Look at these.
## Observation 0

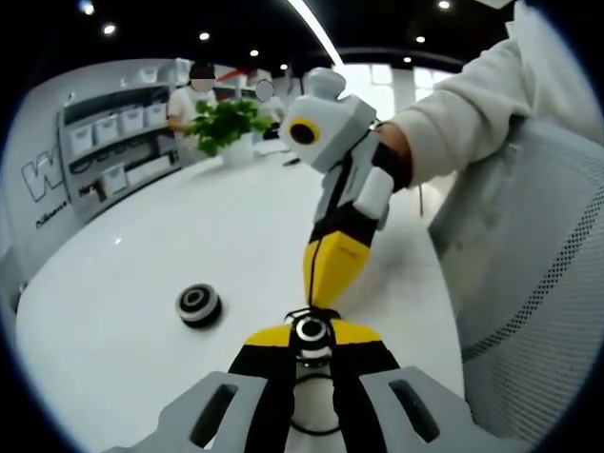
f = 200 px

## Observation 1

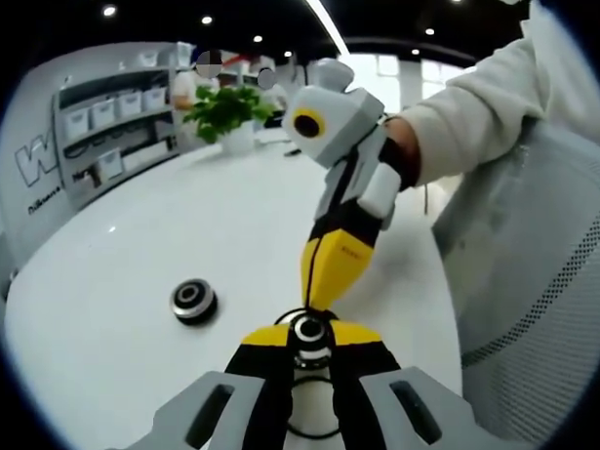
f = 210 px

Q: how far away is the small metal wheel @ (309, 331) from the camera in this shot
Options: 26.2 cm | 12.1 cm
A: 12.1 cm
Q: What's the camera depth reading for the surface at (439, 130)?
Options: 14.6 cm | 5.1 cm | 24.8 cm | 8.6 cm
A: 14.6 cm
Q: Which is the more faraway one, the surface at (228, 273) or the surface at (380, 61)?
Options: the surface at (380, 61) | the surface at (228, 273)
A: the surface at (380, 61)
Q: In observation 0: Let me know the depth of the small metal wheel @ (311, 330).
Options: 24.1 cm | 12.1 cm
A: 12.1 cm
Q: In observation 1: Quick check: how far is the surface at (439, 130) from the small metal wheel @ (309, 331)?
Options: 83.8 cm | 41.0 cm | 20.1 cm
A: 20.1 cm
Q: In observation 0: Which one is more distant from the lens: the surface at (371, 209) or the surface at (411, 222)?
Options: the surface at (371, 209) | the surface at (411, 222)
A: the surface at (411, 222)
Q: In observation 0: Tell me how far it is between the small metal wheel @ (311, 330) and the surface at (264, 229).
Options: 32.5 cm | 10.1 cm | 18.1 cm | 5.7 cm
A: 18.1 cm
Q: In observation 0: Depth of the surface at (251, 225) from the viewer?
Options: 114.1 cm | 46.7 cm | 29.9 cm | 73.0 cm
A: 29.9 cm
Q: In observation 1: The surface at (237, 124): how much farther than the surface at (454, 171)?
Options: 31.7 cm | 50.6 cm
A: 50.6 cm
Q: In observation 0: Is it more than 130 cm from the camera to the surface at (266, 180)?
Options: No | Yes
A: No
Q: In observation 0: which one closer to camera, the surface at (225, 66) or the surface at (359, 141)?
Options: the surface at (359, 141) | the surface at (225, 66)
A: the surface at (359, 141)
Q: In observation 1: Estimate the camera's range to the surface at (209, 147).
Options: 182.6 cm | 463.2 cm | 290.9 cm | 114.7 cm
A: 114.7 cm
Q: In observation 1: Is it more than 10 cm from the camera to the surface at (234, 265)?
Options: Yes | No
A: Yes
